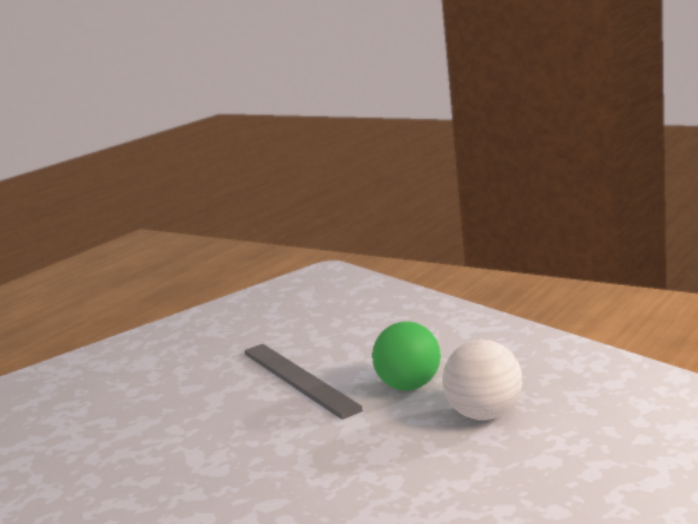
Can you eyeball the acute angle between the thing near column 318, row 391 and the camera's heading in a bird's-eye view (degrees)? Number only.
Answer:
29
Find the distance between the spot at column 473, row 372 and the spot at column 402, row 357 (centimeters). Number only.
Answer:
5.6
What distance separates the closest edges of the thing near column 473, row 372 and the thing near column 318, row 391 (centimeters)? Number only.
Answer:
5.1
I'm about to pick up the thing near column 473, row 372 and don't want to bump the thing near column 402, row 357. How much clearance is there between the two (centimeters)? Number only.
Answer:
1.8
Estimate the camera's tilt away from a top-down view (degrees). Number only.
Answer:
71
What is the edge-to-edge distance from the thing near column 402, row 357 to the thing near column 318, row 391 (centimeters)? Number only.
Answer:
2.0
